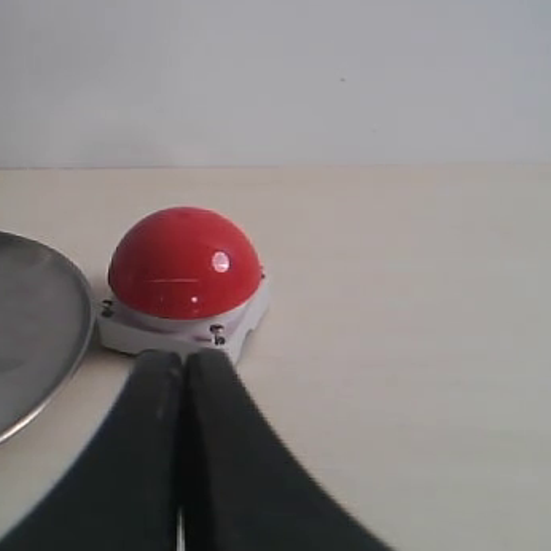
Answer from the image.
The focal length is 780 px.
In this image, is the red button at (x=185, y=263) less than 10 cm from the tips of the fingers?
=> Nope
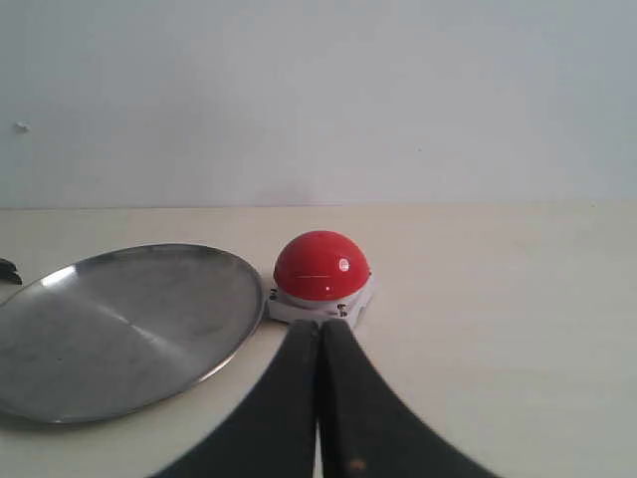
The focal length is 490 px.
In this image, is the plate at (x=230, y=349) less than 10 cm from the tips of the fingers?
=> Nope
